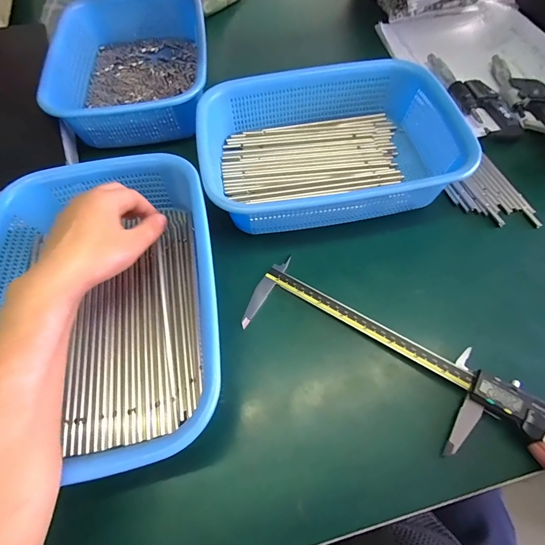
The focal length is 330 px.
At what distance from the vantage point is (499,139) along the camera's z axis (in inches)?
16.76

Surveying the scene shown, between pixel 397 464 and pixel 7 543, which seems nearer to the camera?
pixel 7 543

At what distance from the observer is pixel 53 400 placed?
215 mm

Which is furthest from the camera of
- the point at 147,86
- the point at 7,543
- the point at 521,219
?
the point at 147,86

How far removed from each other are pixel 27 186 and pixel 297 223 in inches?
10.97

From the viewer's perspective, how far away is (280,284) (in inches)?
13.71

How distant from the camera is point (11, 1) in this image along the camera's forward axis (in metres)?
0.556

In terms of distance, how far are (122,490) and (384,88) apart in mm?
513

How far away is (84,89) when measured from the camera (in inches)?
19.32

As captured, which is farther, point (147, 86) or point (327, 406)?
point (147, 86)

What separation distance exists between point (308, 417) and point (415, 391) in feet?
0.324

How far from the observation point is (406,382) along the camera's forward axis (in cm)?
29.8

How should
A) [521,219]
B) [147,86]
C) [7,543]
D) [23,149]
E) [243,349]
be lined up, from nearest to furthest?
1. [7,543]
2. [243,349]
3. [521,219]
4. [147,86]
5. [23,149]

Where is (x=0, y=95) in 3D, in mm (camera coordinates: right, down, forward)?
(-463, -301, 556)

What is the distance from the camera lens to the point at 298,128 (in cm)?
44.7

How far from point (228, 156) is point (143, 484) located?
0.360 meters

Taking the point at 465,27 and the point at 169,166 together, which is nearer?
the point at 169,166

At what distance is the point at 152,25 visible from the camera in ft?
1.742

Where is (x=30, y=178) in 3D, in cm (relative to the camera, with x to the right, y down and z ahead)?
(-24.5, -9.5, 33.0)

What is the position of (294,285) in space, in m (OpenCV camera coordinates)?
(0.024, 0.014, 0.347)

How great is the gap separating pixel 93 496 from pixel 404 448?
0.252 m

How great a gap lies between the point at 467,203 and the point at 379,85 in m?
0.188

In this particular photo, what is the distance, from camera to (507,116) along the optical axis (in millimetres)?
431
